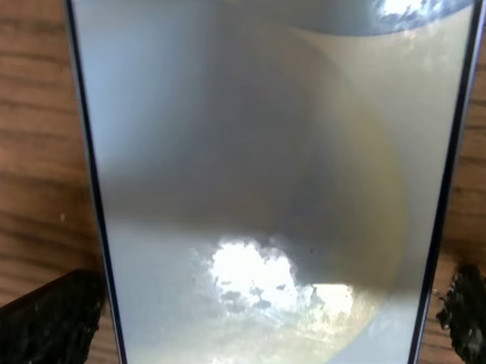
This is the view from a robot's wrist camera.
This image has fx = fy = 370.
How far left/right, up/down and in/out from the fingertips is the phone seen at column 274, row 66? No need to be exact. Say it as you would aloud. Zero centimetres left / six centimetres up / zero centimetres forward
